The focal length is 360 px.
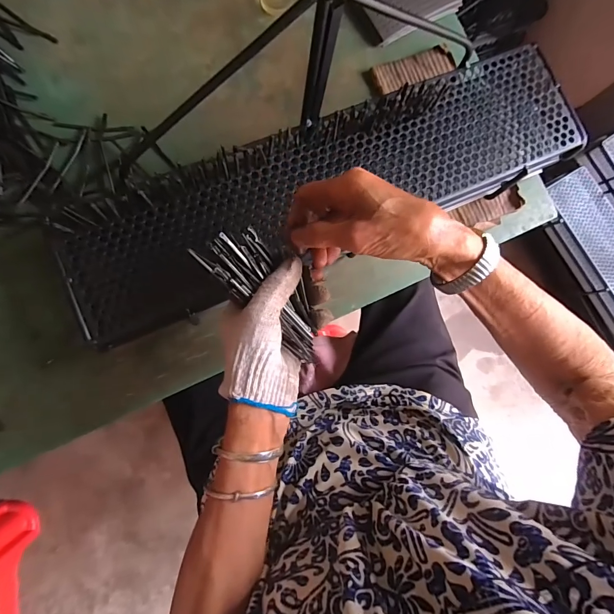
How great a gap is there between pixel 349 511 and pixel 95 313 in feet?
0.993

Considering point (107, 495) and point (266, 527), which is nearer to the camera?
point (266, 527)

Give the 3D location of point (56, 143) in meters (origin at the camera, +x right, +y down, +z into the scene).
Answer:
(-0.312, -0.203, 0.446)

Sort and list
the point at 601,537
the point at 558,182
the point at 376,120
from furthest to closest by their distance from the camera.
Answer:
the point at 558,182, the point at 376,120, the point at 601,537

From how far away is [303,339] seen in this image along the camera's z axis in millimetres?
326

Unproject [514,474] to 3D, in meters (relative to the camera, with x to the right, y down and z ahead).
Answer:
(0.659, 0.533, 1.141)

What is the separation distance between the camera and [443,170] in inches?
16.47

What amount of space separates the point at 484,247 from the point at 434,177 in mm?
172

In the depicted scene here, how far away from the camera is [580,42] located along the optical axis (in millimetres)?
1089

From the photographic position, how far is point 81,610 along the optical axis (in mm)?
917

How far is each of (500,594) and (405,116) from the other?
43.2cm

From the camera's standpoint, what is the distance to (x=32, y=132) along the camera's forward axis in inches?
17.55

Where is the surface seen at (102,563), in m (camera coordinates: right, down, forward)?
(-0.537, 0.675, 0.943)

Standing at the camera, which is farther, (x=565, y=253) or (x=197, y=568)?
(x=565, y=253)

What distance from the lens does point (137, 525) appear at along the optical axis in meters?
0.979

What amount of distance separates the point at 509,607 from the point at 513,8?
1.343 metres

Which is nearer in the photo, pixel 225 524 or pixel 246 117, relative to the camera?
pixel 225 524

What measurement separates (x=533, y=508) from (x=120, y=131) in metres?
0.593

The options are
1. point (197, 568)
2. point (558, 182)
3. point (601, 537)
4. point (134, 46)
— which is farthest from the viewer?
point (558, 182)

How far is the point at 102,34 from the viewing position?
47.3 centimetres

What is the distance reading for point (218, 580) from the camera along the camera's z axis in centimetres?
27.4

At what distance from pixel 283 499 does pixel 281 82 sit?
53.0 centimetres

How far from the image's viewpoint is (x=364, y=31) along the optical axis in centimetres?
51.6
